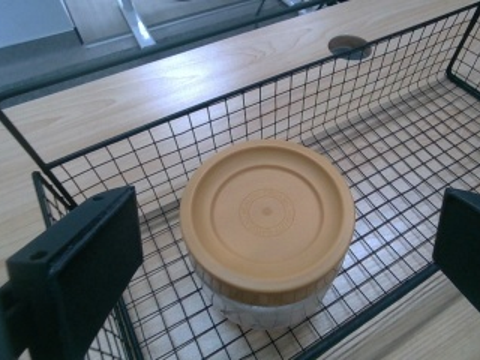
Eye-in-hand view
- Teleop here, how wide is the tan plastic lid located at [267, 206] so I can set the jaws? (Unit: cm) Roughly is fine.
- Roughly 7cm.
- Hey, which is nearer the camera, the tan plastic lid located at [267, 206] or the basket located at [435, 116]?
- I'd say the tan plastic lid.
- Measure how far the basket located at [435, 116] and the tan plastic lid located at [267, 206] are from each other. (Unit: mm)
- It's about 231mm.
